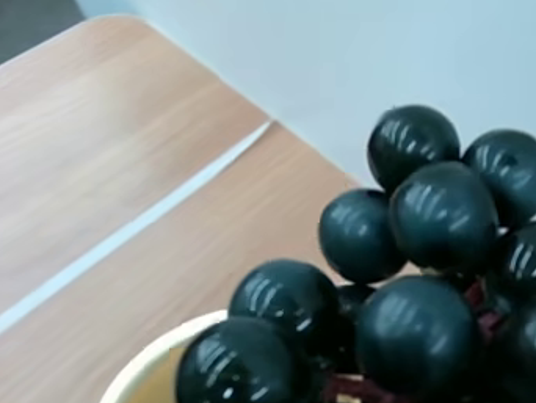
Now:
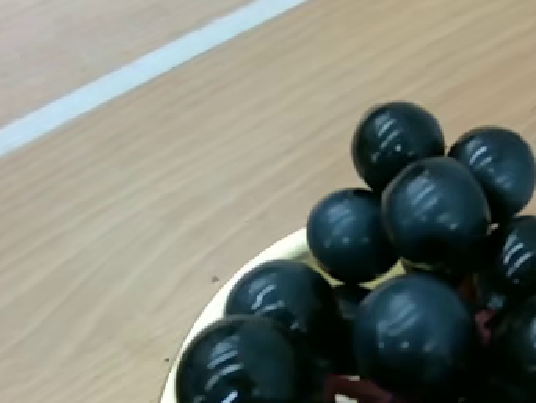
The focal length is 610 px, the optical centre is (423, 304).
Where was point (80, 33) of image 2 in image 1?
[4, 276]
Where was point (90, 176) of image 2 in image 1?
[21, 362]
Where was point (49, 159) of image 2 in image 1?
out of view
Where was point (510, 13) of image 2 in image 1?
[288, 195]
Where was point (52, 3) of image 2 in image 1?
out of view
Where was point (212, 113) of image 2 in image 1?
[102, 302]
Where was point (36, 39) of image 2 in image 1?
out of view
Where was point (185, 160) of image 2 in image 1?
[87, 336]
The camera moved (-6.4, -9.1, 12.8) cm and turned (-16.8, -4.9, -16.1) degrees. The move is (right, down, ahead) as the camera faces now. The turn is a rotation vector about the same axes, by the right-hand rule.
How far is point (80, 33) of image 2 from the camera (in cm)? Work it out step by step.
In image 1: (4, 276)
Lens distortion: too large to triangulate
Estimated depth: about 28.6 cm
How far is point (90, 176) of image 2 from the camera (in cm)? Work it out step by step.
In image 1: (21, 362)
Lens distortion: too large to triangulate
Estimated depth: about 27.4 cm
